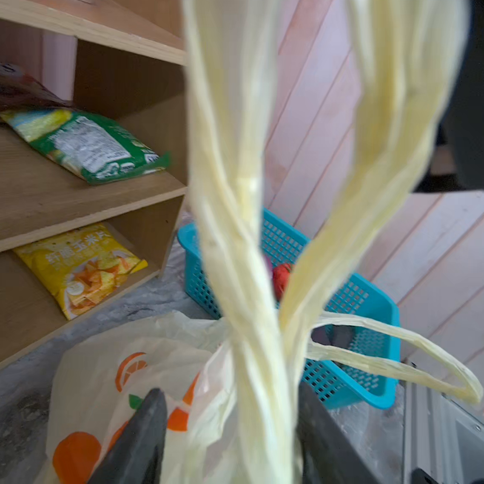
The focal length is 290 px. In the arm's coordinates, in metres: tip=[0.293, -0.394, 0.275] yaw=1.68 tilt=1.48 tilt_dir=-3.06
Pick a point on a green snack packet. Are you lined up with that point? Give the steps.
Green snack packet: pixel (79, 139)
Where the gripper would land, going straight down: (226, 402)
Error right in the picture: about -0.152 m
Error up in the picture: about 0.264 m
Picture right, in the arm's axes = (cos(yaw), sin(yaw)) = (cos(1.68), sin(1.68)) = (-0.109, 0.994)
Picture up, in the arm's axes = (-sin(yaw), cos(yaw)) = (-0.994, -0.109)
Move = error right * picture right + error up * picture up = -0.152 * (-0.109, 0.994) + 0.264 * (-0.994, -0.109) = (-0.246, -0.180) m
Goal = tip + move = (0.293, -0.394) + (-0.246, -0.180) = (0.047, -0.574) m
Distance to move = sqrt((-0.246)^2 + (-0.180)^2) = 0.305 m
Lined up (within 0.02 m)? 0.305 >= 0.02, so no
